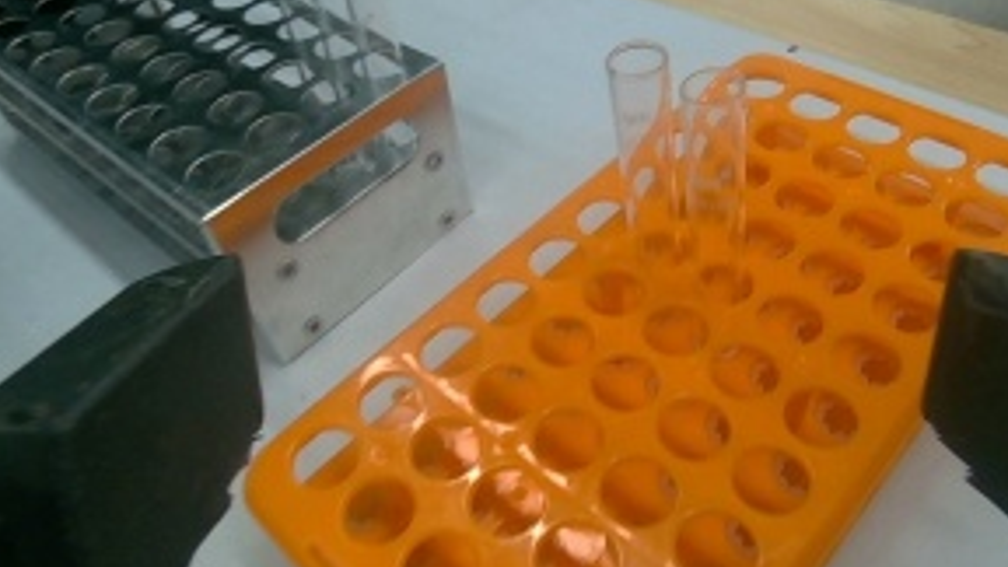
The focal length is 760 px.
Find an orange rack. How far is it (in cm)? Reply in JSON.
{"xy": [561, 495], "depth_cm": 18.4}
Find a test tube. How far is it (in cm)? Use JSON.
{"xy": [638, 75], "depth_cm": 18.3}
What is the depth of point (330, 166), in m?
0.255
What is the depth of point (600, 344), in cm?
21.1
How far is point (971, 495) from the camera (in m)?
0.223
